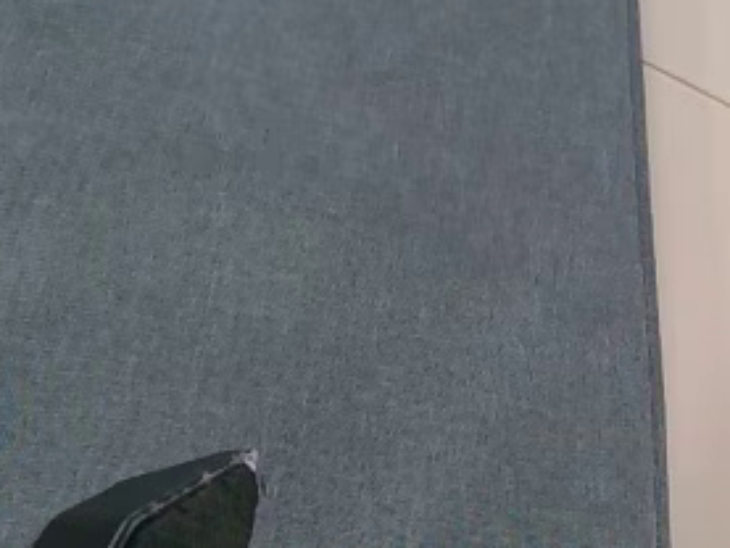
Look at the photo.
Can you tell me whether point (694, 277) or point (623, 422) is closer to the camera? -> Point (623, 422).
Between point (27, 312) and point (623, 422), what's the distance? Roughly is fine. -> 11 centimetres.
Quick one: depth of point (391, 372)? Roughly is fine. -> 20 centimetres.
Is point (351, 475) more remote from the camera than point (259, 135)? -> Nope.
